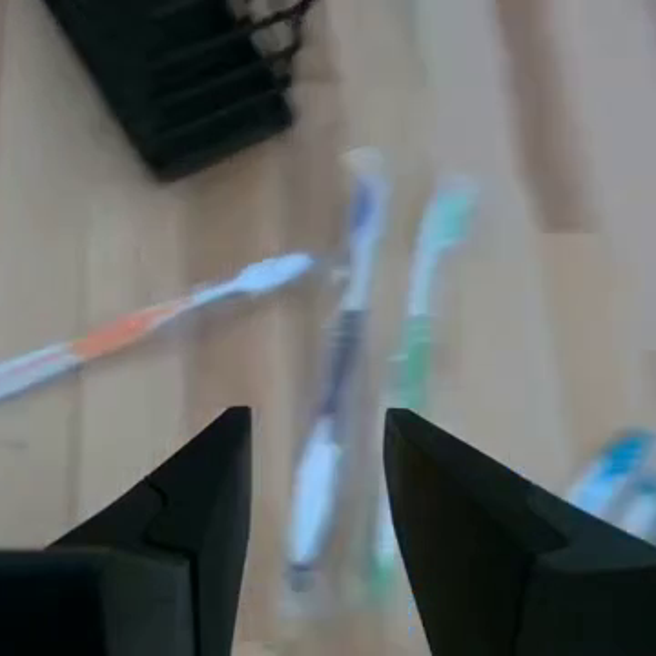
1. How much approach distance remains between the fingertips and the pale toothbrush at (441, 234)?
0.185m
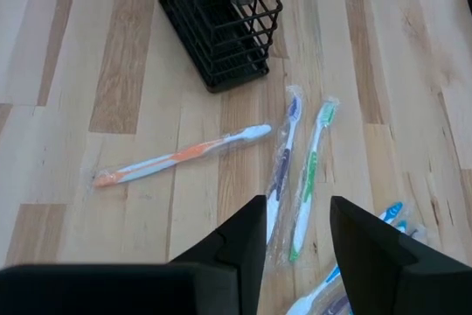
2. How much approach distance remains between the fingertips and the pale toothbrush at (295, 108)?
0.236m
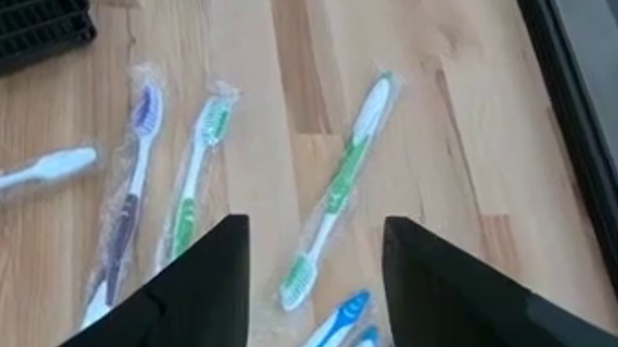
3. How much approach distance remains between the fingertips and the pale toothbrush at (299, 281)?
0.189m
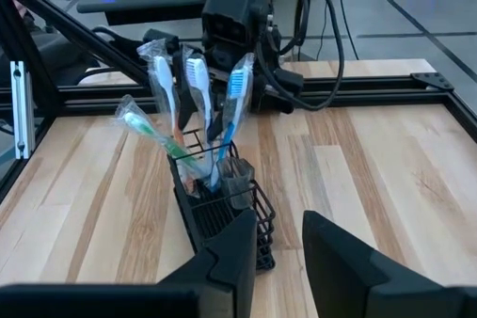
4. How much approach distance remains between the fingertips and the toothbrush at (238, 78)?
0.238m
